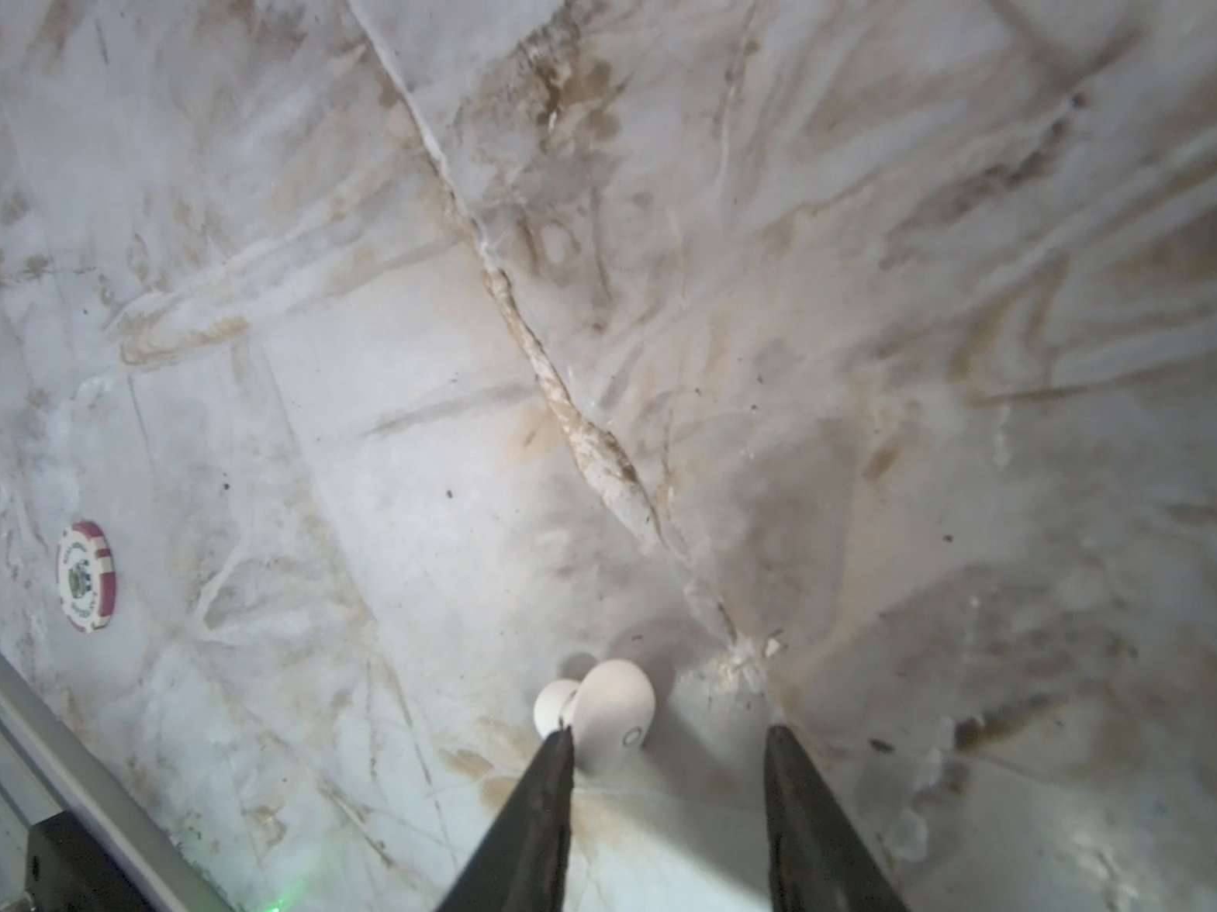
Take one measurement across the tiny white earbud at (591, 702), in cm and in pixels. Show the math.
True span: about 2.1 cm
Edge pixels: (562, 677), (641, 745)
Span in pixels = sqrt((641 - 562)^2 + (745 - 677)^2) = 104 px
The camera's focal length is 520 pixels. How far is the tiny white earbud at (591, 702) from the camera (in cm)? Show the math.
Distance = focal length * true span / span in pixels = 520 * 2.1 / 104 = 10.5 cm
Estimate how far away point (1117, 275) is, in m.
0.075
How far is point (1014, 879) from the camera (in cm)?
8.3
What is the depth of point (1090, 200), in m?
0.076
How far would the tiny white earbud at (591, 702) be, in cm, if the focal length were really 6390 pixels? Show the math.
Distance = focal length * true span / span in pixels = 6390 * 2.1 / 104 = 129.0 cm
